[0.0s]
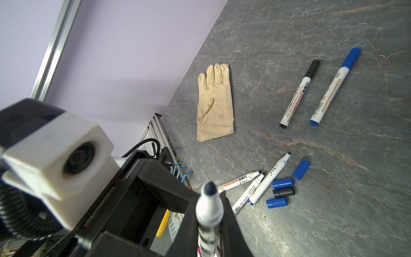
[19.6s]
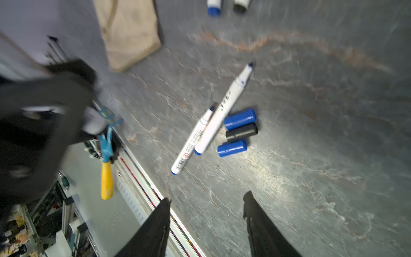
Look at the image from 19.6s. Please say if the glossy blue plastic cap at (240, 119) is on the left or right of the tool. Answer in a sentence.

Measured against the claw, the glossy blue plastic cap at (240, 119) lies right.

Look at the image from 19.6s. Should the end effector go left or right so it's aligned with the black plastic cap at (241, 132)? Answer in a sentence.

The black plastic cap at (241, 132) lies to the gripper's right.

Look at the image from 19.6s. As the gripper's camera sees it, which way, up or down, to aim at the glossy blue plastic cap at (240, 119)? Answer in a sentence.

Seen from the hand camera, aiming at the glossy blue plastic cap at (240, 119) calls for a shift up.

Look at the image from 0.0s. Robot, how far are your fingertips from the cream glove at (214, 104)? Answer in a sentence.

The cream glove at (214, 104) lies roughly 36.5 cm from the fingertips.

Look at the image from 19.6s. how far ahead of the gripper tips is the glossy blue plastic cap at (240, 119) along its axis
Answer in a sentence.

Along the tool axis, the glossy blue plastic cap at (240, 119) sits beyond the tool tip by 8.0 cm.

